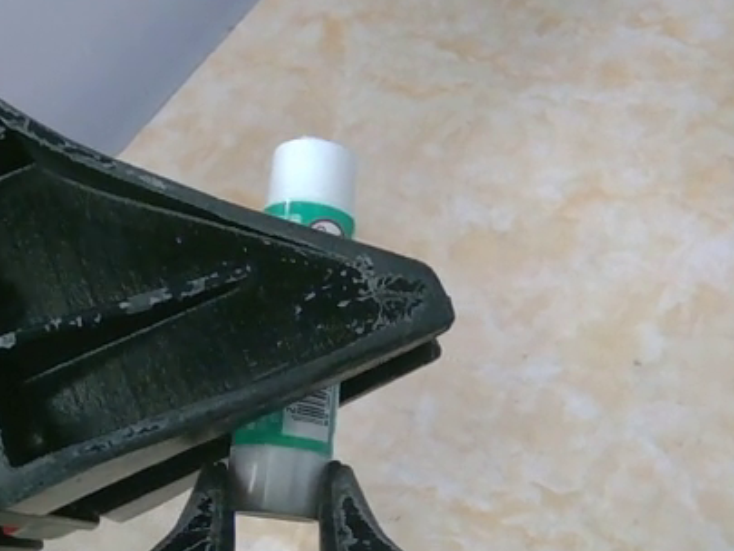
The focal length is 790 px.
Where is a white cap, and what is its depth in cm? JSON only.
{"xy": [310, 164], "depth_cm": 15.2}
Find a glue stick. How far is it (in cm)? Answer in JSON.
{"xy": [283, 444], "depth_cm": 13.8}
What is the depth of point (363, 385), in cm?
15.9
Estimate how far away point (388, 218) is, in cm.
55.4
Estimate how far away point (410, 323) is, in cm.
13.7
